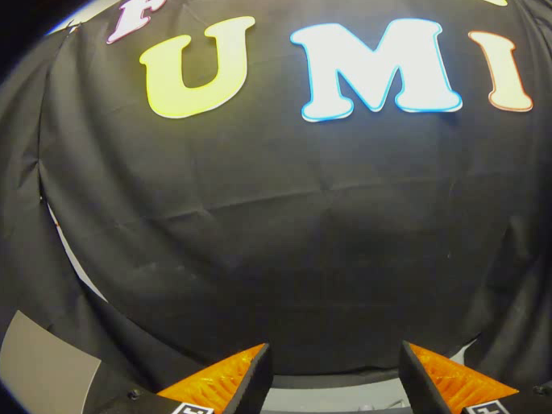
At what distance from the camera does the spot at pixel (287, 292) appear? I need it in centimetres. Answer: 71.4 cm
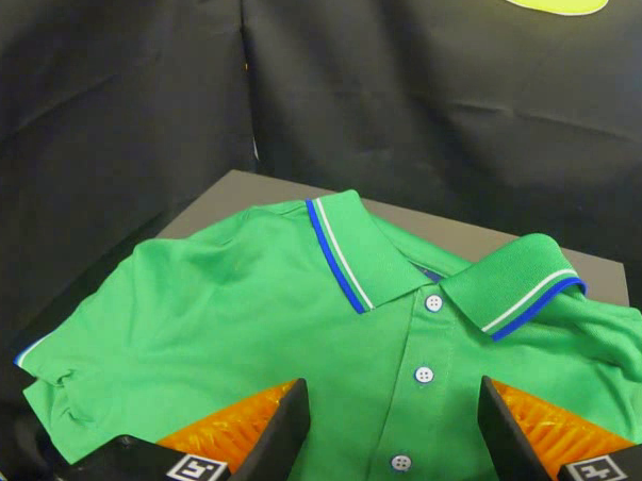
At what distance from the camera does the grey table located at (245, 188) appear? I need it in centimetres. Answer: 34.1 cm
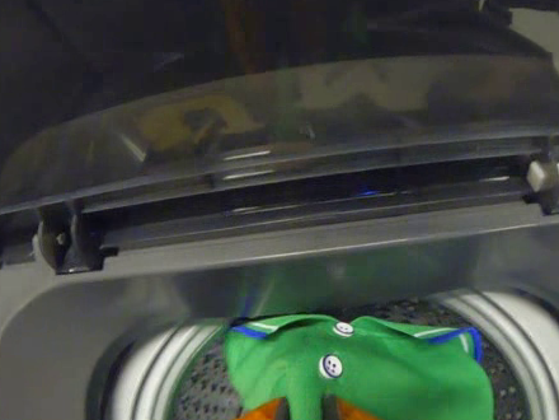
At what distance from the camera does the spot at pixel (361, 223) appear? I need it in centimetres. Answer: 17.4 cm
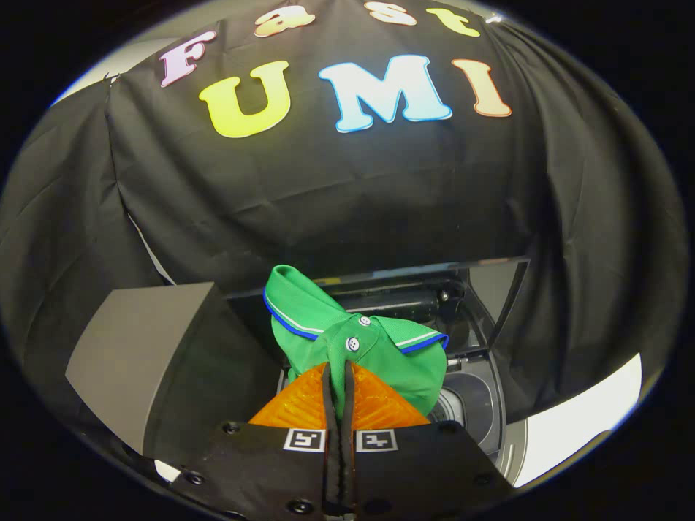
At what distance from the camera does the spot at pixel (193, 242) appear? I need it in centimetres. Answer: 80.0 cm
